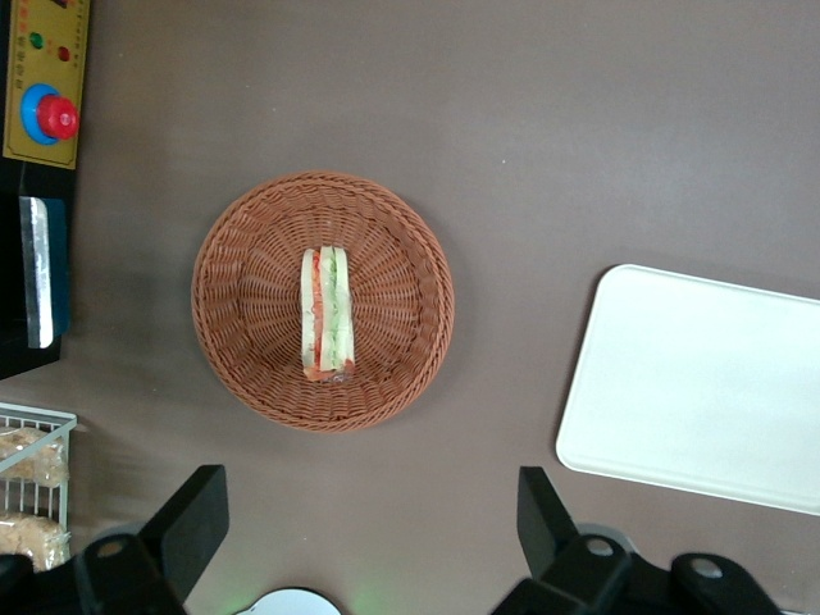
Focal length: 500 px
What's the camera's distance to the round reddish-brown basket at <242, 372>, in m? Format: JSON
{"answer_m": 0.585}
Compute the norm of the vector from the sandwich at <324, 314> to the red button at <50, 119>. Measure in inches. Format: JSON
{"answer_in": 13.0}
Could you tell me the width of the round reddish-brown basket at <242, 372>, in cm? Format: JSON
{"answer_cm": 29.2}
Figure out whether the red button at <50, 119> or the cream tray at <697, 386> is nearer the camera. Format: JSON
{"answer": "red button"}
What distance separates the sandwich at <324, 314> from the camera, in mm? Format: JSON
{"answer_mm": 511}
